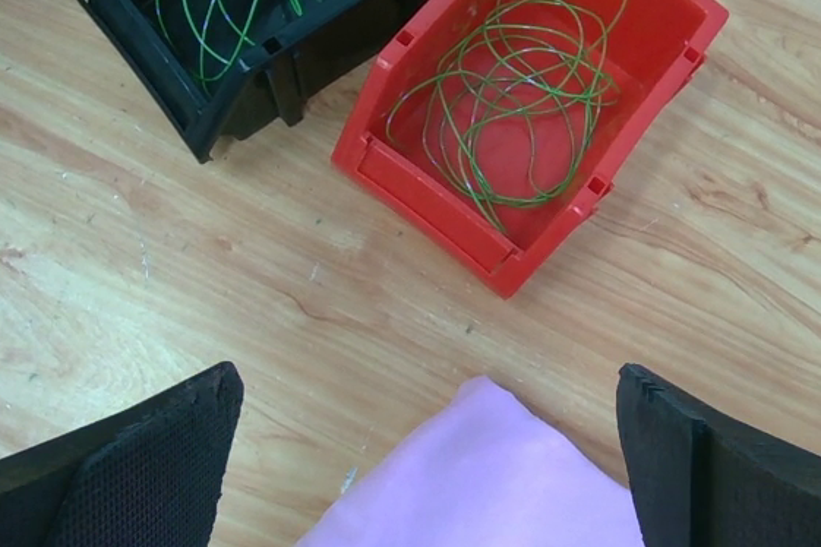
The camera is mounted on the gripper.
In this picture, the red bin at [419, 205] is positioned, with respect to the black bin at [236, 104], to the right.
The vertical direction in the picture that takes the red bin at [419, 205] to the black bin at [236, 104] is up.
